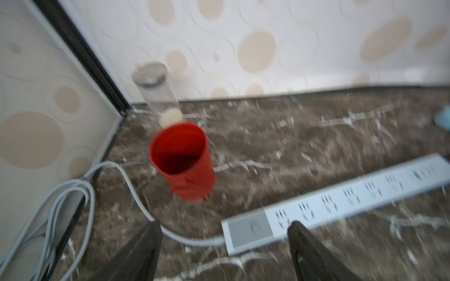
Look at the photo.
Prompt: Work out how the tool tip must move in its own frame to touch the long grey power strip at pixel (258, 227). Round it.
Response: 6 cm right, 14 cm down and 10 cm forward

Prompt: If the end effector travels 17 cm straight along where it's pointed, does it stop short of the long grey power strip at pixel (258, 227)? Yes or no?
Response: No

